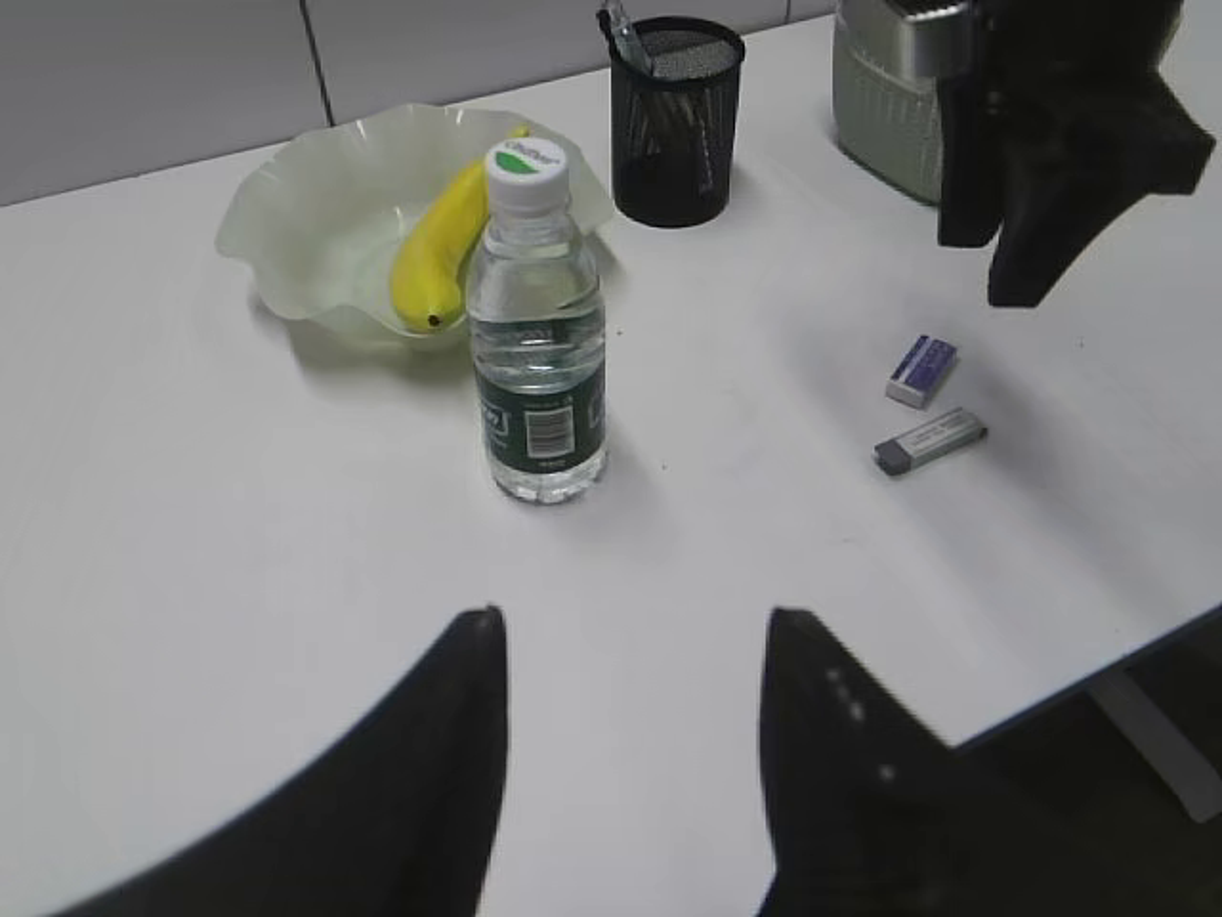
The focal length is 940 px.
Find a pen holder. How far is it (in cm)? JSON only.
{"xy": [673, 119], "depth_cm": 55.2}
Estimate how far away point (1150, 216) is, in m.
0.599
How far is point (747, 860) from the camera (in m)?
0.335
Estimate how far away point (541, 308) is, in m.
0.359
